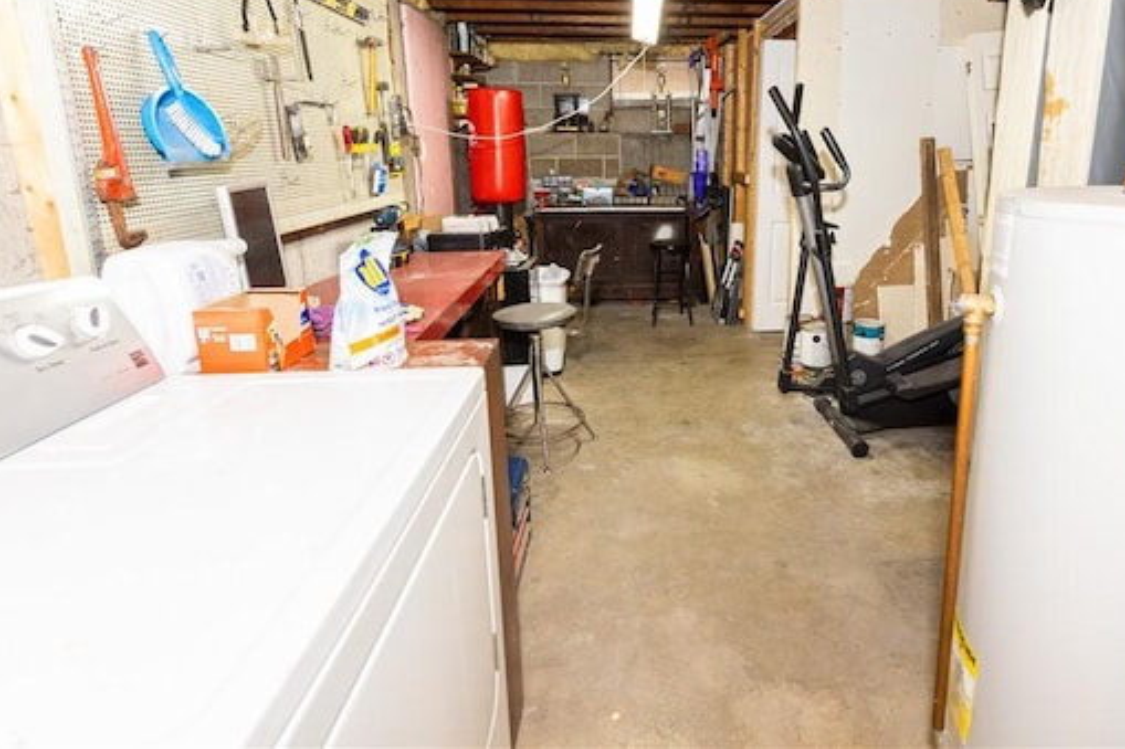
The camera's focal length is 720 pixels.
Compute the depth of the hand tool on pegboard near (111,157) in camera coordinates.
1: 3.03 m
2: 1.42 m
2
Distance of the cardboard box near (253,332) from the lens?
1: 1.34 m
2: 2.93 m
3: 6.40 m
1
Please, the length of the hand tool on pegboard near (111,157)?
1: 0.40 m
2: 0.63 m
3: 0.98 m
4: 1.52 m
1
